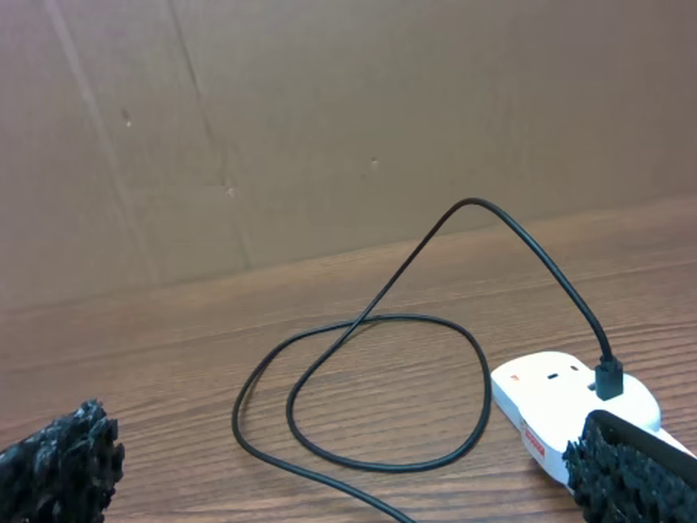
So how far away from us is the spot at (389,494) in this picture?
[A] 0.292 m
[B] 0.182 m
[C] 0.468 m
[A] 0.292 m
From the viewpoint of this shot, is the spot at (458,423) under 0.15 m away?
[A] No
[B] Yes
[A] No
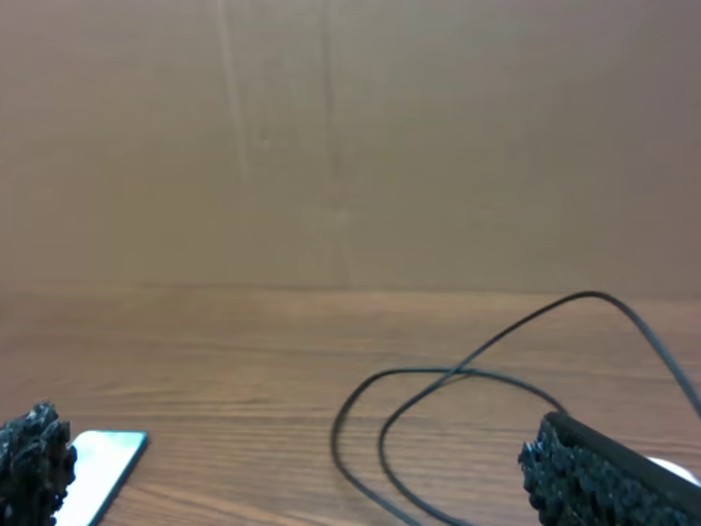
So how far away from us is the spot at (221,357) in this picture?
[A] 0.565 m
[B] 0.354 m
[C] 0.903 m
[A] 0.565 m
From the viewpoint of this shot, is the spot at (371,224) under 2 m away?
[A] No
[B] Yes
[B] Yes
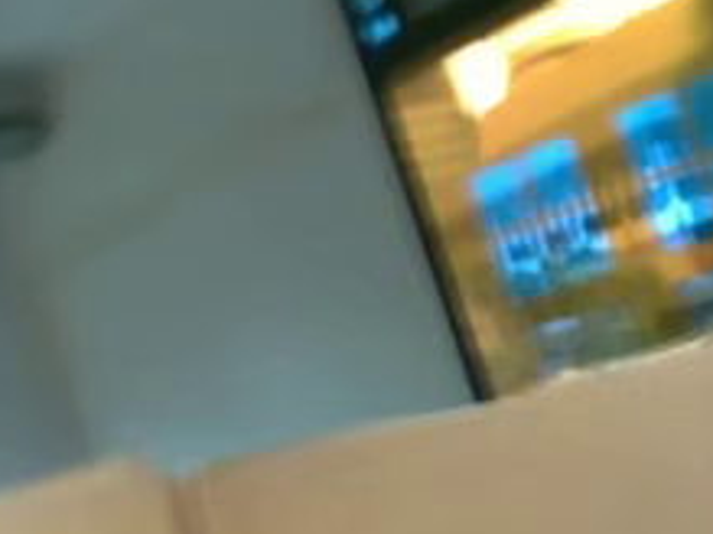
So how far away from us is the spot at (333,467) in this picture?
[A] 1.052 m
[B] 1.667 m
[A] 1.052 m
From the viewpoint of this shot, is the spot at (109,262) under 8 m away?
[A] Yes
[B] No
[A] Yes
